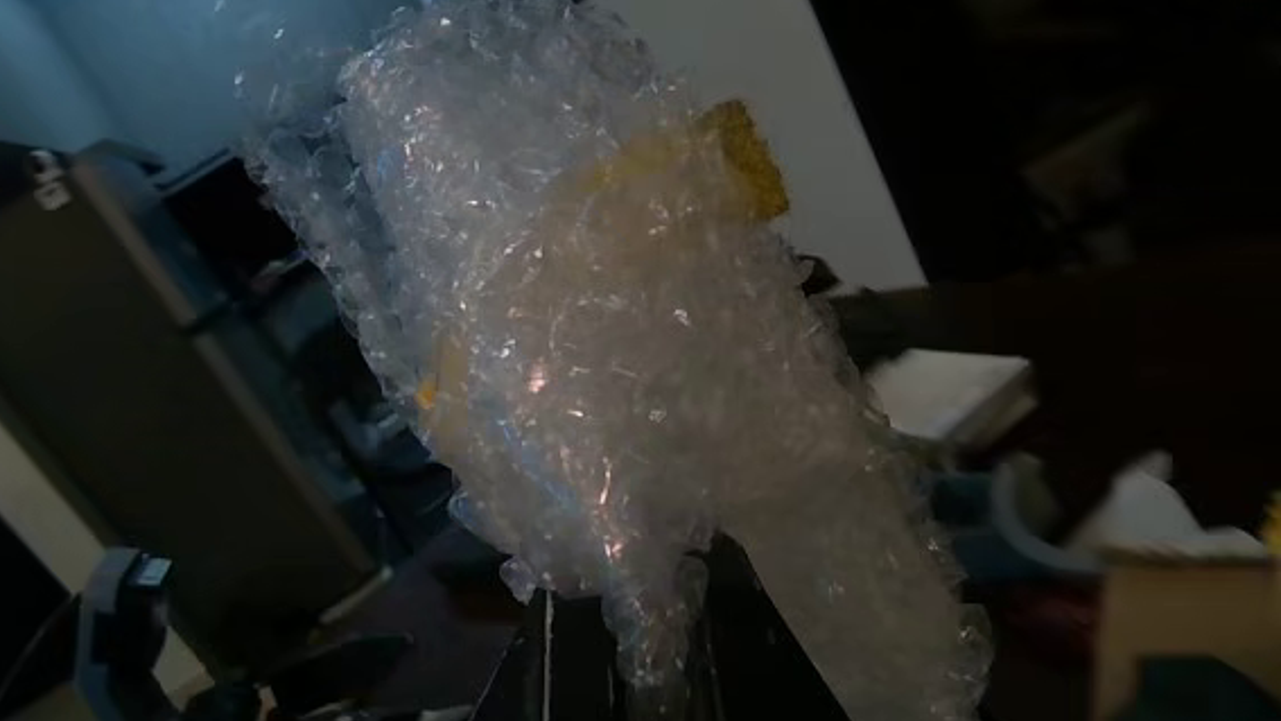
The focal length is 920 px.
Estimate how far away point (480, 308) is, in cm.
10.3
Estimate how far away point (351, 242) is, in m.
0.122
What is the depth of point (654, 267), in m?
0.103
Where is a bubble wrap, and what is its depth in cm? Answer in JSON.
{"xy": [550, 258], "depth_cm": 10.2}
